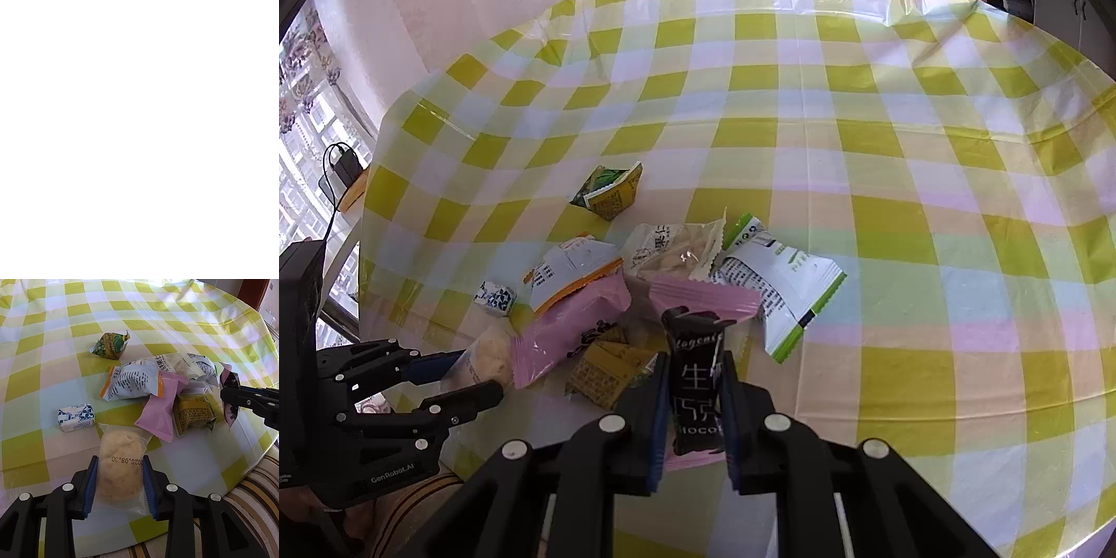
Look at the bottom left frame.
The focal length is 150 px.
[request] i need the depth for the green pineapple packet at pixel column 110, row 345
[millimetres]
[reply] I'd say 174mm.
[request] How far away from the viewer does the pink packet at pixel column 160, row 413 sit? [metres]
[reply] Close to 0.135m.
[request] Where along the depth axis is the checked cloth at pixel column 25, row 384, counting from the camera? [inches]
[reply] Close to 5.8in.
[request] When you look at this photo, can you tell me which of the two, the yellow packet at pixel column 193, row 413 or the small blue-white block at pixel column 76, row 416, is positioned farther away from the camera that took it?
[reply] It would be the yellow packet.
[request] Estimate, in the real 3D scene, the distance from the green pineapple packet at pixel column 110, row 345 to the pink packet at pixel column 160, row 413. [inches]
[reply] roughly 4.5in
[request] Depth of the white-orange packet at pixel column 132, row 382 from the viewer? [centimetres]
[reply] I'd say 14.1cm.
